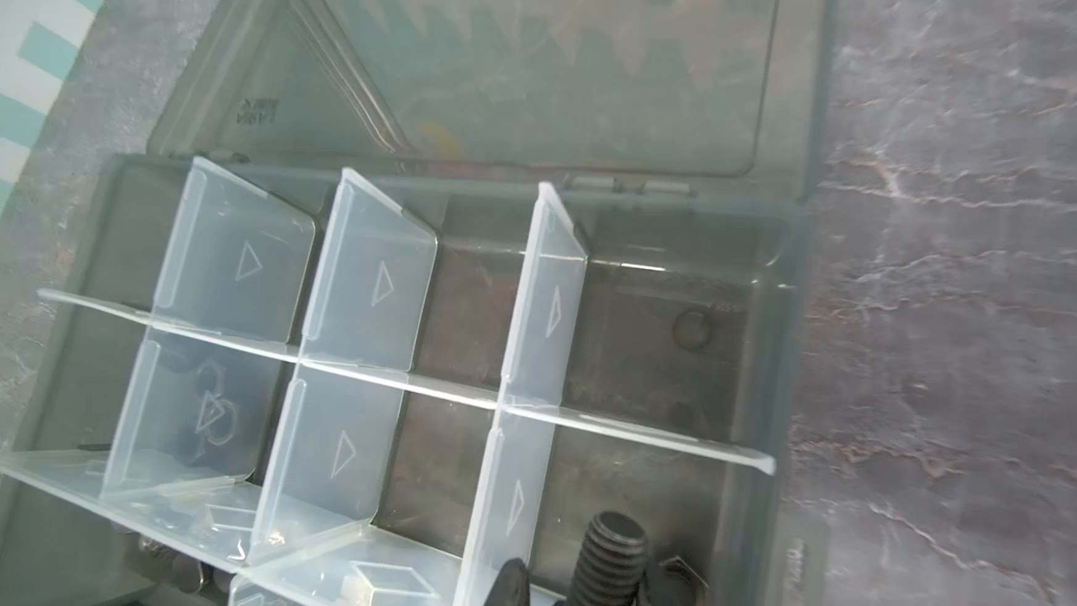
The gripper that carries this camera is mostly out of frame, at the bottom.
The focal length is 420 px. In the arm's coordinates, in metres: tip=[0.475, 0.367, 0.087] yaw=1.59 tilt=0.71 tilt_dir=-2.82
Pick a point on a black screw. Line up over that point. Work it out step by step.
Black screw: pixel (607, 596)
Where the gripper would land: (578, 591)
Error right in the image ≈ 0.009 m
Error up in the image ≈ 0.004 m
Image right, in the arm's axes = (cos(yaw), sin(yaw)) = (cos(1.59), sin(1.59)) = (-0.019, 1.000)
Image up, in the arm's axes = (-sin(yaw), cos(yaw)) = (-1.000, -0.019)
Move = error right × image right + error up × image up = 0.009 × (-0.019, 1.000) + 0.004 × (-1.000, -0.019) = (-0.004, 0.009) m
Target = tip + move = (0.475, 0.367) + (-0.004, 0.009) = (0.471, 0.376) m
Distance to move = √((-0.004)² + 0.009²) = 0.010 m
Lined up to begin with (within 0.02 m)? 0.010 < 0.02, so yes
